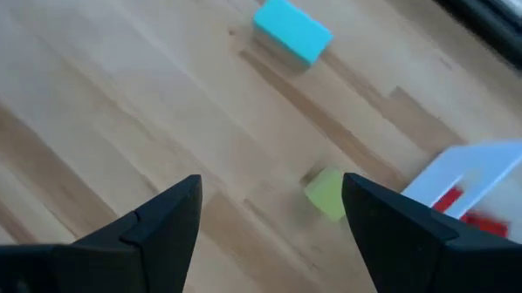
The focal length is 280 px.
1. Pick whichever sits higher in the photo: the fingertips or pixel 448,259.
The fingertips
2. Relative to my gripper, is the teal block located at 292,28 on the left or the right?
Right
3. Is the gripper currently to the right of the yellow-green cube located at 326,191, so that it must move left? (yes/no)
No
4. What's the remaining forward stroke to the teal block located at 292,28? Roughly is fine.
Approximately 6in
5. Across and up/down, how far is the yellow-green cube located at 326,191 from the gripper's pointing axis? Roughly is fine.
2in right / 2in down
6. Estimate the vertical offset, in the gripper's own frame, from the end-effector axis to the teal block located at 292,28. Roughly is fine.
2in up
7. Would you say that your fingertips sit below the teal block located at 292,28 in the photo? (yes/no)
Yes
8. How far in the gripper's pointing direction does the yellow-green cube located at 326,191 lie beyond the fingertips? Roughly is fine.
Approximately 3in
